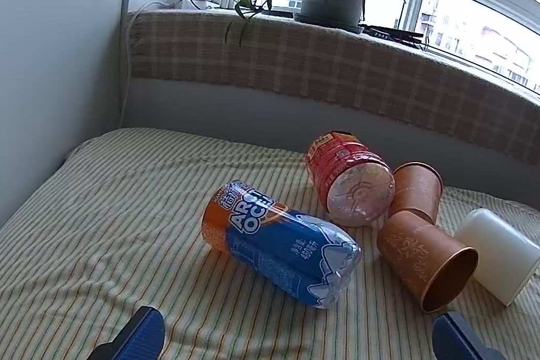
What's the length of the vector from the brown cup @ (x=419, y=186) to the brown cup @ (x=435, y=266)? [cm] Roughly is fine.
13 cm

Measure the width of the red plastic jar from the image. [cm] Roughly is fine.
8 cm

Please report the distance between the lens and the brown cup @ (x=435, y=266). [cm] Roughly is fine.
25 cm

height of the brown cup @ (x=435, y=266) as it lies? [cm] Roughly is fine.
7 cm

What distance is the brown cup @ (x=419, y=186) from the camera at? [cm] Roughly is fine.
35 cm

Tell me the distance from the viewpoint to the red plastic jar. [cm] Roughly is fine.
33 cm

